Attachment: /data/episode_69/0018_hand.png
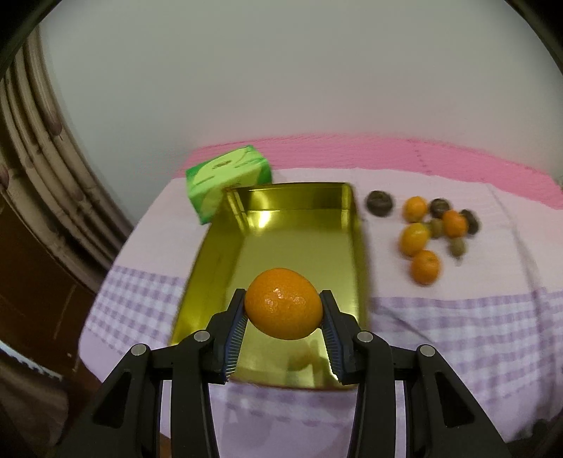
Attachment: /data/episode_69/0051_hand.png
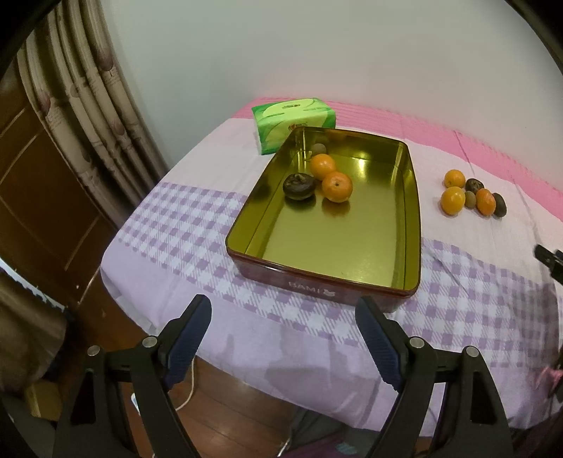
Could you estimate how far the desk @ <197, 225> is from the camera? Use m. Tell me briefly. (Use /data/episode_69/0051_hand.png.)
0.279 m, roughly.
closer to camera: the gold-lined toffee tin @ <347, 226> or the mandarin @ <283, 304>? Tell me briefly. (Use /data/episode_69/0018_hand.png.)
The mandarin, it seems.
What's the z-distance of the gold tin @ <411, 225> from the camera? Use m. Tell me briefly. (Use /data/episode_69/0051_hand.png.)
It's roughly 0.207 m from the lens.
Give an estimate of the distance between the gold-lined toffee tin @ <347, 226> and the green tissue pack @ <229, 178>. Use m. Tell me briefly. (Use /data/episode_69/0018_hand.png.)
Around 0.182 m, point to point.
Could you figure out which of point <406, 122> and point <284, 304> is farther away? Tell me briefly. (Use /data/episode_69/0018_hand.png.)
The farther one is point <406, 122>.
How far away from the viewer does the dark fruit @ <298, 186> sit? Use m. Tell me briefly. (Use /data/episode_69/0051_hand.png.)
The camera is 0.264 m from the dark fruit @ <298, 186>.
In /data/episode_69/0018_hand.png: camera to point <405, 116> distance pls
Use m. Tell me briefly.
I'd estimate 0.380 m.
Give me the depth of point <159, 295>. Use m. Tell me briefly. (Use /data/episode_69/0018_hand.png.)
I'd estimate 0.261 m.
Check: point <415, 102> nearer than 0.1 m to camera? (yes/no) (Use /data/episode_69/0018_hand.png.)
no
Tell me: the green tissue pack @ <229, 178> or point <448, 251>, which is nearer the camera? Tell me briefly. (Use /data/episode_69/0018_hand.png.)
Point <448, 251> is nearer.
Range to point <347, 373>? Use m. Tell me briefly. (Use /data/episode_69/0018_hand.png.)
That's 0.061 m.
